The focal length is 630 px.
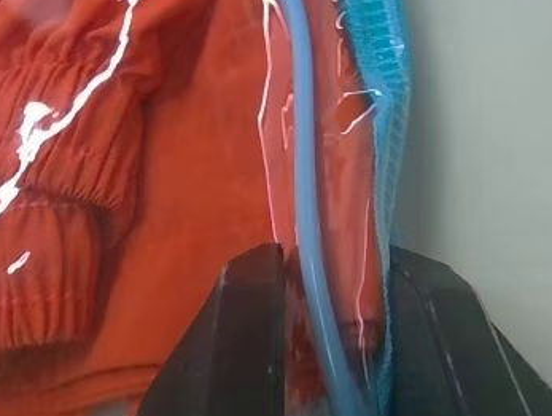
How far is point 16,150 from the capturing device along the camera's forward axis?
0.360 feet

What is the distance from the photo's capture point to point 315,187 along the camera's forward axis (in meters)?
0.095

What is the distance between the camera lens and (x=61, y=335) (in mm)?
102

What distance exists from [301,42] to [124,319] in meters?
0.055

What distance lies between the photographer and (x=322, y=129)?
9.9 cm

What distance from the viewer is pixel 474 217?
110 mm

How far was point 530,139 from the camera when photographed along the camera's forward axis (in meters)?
0.109

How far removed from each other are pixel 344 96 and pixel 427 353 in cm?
4.5

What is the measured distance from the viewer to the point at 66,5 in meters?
0.121

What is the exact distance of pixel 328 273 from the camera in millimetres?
88

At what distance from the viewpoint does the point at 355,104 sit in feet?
0.325

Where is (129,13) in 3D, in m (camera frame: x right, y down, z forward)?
(-0.027, -0.035, 0.116)

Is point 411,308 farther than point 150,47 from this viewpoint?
No

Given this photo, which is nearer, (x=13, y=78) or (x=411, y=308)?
(x=411, y=308)

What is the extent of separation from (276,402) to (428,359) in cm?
1.9

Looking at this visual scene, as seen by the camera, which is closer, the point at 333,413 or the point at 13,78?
the point at 333,413

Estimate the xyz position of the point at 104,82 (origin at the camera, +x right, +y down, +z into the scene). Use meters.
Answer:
(-0.030, -0.022, 0.111)

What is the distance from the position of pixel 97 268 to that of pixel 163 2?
0.049 metres

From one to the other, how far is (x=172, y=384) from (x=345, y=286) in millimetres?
28

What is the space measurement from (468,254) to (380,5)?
0.045m

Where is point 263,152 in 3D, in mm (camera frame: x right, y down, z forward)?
(-2, -10, 109)
